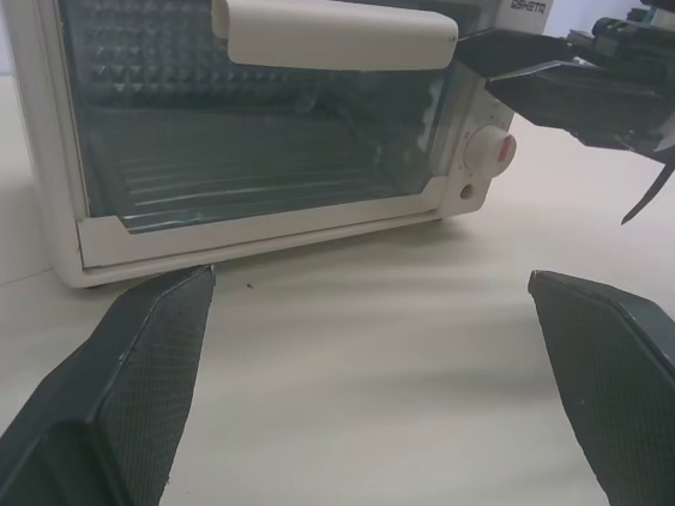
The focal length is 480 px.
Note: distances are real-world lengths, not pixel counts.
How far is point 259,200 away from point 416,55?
0.13 meters

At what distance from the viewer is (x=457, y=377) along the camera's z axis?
25.8cm

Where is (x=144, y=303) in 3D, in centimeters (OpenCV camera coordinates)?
(-3.0, 0.8, 7.4)

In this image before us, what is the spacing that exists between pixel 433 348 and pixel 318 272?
93 millimetres

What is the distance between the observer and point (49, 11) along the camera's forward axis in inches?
7.07

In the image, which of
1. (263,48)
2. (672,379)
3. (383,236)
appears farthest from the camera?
(383,236)

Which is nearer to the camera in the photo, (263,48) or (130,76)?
(263,48)

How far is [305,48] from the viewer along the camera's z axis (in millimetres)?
197

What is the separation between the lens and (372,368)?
0.26 m

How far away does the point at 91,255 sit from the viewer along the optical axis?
0.785ft

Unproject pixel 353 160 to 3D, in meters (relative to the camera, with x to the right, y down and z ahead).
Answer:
(0.013, -0.076, 0.389)

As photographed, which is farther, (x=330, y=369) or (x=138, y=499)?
(x=330, y=369)

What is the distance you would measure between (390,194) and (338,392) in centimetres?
15.2

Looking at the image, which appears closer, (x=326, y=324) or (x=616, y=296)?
(x=616, y=296)

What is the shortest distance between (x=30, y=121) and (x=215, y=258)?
110 millimetres

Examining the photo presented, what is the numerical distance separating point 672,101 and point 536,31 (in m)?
0.10

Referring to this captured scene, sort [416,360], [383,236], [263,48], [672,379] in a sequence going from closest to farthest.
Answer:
[672,379], [263,48], [416,360], [383,236]

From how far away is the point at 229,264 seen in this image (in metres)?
0.31

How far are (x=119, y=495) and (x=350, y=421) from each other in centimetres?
17.4

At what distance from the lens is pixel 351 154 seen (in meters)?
0.40

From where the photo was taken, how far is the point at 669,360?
64 mm

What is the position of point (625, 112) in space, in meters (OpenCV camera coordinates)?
(0.138, -0.068, 0.223)

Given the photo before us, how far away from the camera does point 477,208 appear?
1.234 ft
